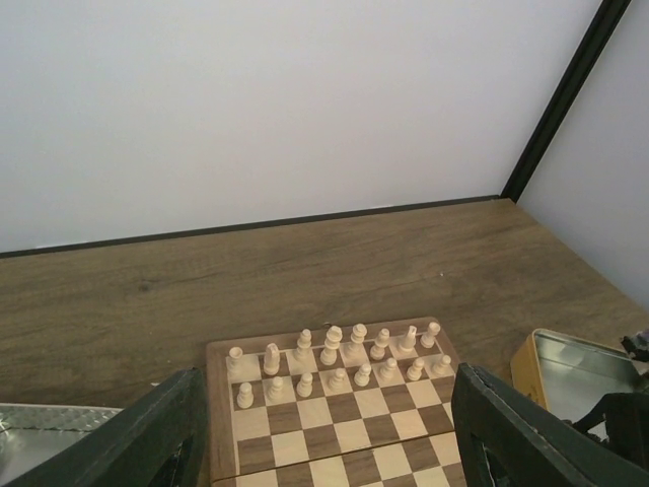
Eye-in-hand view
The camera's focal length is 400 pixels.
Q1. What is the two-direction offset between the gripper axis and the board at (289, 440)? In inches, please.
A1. Left 1.5 in, down 9.7 in

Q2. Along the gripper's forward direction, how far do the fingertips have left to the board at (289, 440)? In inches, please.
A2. 7.3 in

